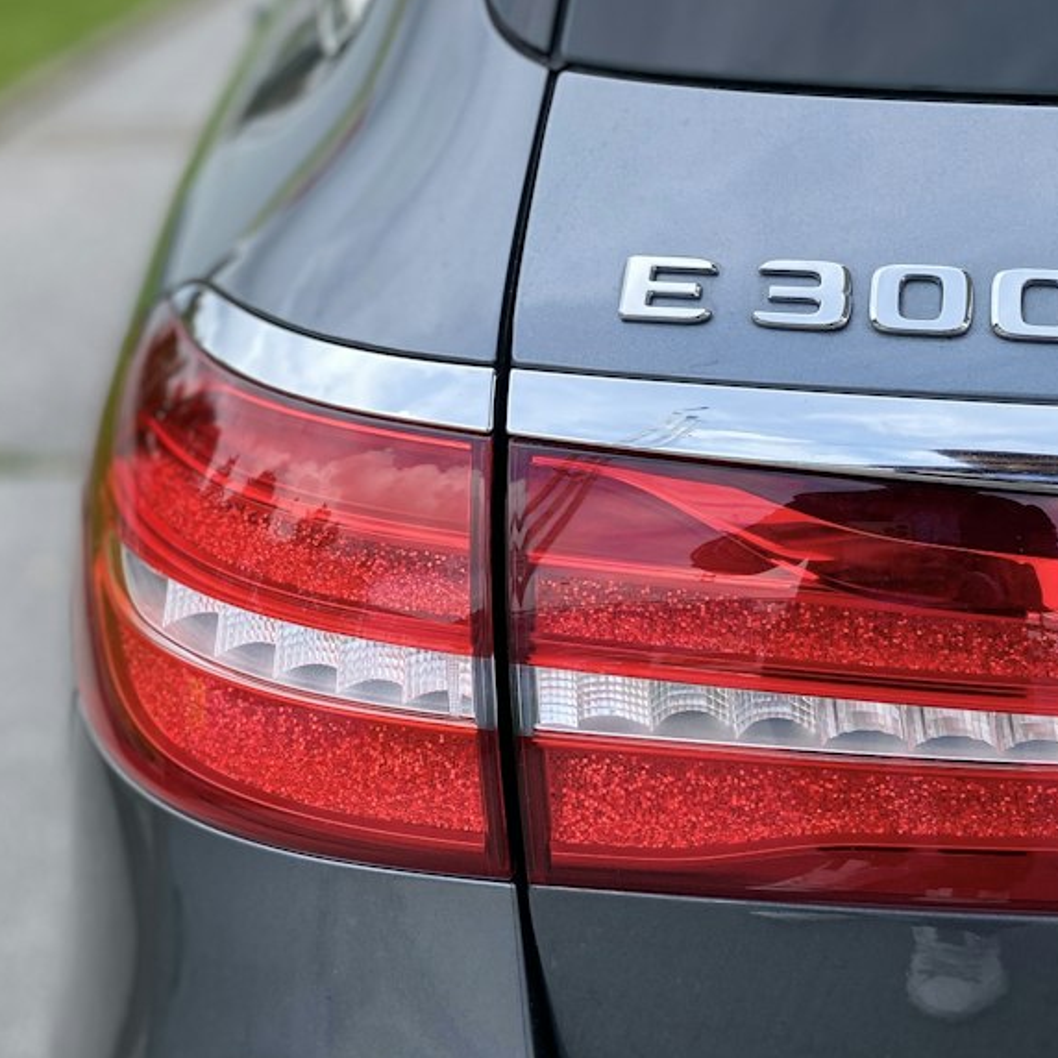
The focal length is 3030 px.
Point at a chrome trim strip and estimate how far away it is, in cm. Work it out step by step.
Location: (337, 367)
Endpoints: (184, 320), (491, 413)
Size in the image = √((491 − 184)² + (413 − 320)²) = 321 px
Real size ≈ 11.6 cm
Depth = focal length × real size / size in the image = 3030 × 11.6 / 321 = 109.5 cm
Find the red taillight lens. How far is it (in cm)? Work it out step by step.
Location: (295, 618)
Endpoints: (147, 332), (442, 870)
Size in the image = √((442 − 147)² + (870 − 332)²) = 614 px
Real size ≈ 22.3 cm
Depth = focal length × real size / size in the image = 3030 × 22.3 / 614 = 110.0 cm
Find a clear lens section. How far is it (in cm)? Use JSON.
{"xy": [934, 727], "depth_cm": 103.2}
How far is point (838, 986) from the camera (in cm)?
103.7
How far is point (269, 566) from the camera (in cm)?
110.6
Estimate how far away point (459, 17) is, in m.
1.191
